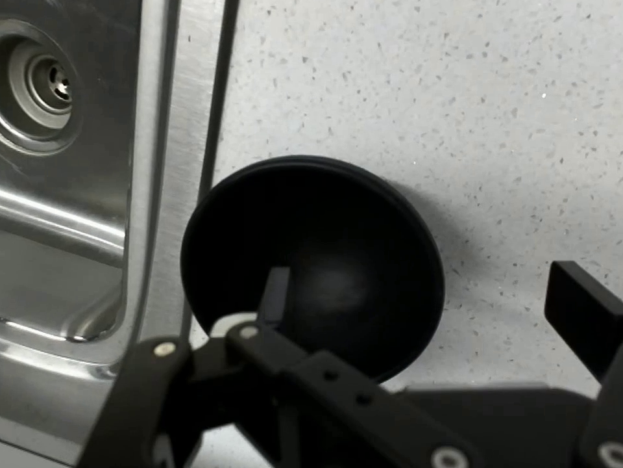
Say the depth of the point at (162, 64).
About 24.6 centimeters.
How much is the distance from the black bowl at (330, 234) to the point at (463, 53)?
About 11.1 centimeters.
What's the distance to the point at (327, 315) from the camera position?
About 26.3 centimeters.
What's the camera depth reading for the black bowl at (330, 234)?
About 25.3 centimeters.
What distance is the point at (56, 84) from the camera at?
About 46.2 centimeters.
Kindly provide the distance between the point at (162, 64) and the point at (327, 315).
About 15.7 centimeters.
